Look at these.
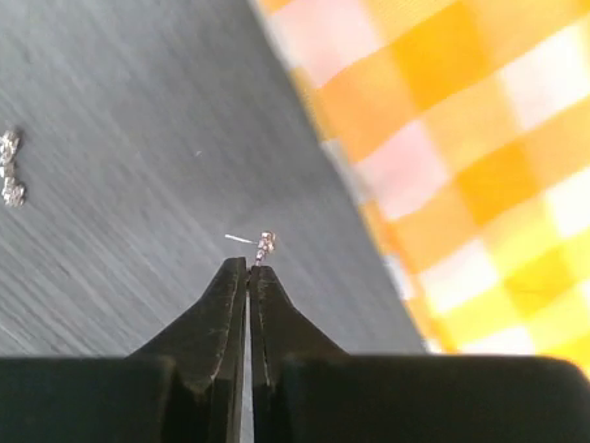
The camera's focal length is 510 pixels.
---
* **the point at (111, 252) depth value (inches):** 7
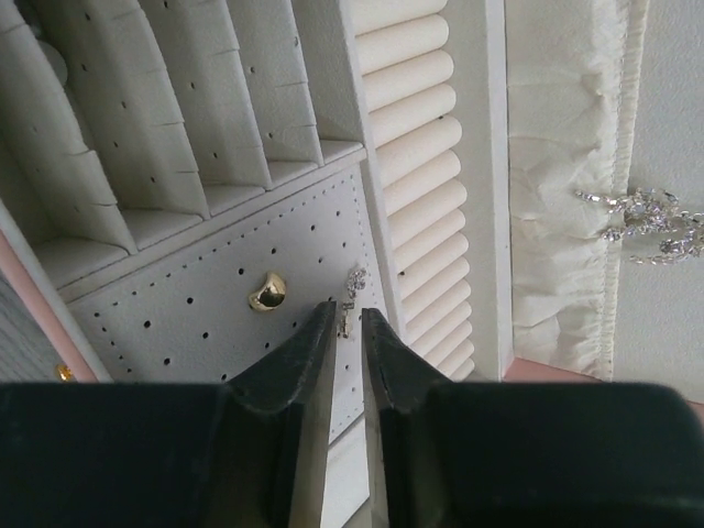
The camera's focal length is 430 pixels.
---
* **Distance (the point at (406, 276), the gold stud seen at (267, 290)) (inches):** 3
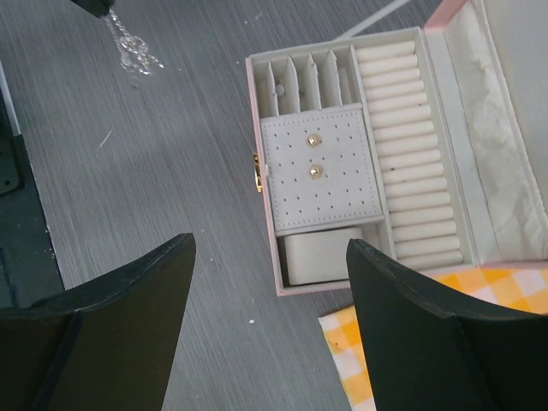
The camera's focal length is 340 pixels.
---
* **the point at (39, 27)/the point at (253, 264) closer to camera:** point at (253, 264)
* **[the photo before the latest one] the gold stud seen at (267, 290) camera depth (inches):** 5
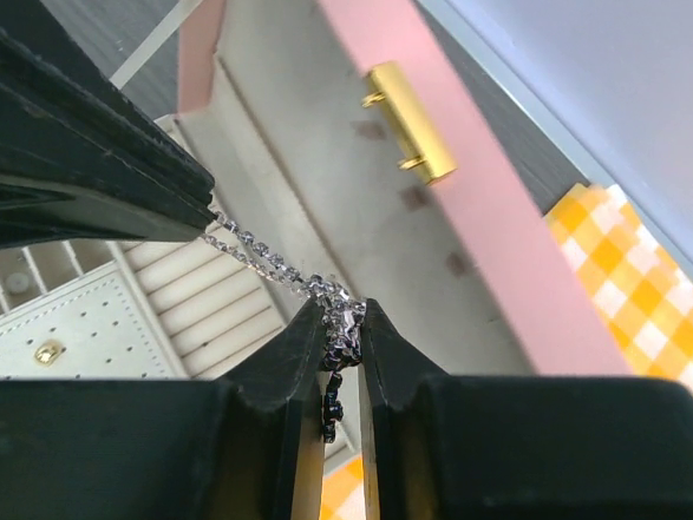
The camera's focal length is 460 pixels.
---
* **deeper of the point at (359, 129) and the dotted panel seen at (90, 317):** dotted panel seen at (90, 317)
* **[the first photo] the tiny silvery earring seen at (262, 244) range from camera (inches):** 7
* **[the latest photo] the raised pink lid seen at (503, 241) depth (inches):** 5
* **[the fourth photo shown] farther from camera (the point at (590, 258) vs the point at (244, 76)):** point at (590, 258)
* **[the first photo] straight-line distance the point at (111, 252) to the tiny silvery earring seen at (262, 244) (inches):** 2
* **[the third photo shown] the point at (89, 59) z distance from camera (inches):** 17
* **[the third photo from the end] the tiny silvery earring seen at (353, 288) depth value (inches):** 6
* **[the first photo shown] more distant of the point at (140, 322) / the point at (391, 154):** point at (140, 322)
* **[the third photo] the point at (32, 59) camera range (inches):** 17
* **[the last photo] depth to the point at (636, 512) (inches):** 1
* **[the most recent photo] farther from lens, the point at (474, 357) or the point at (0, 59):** point at (474, 357)
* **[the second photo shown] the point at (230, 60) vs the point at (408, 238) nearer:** point at (230, 60)
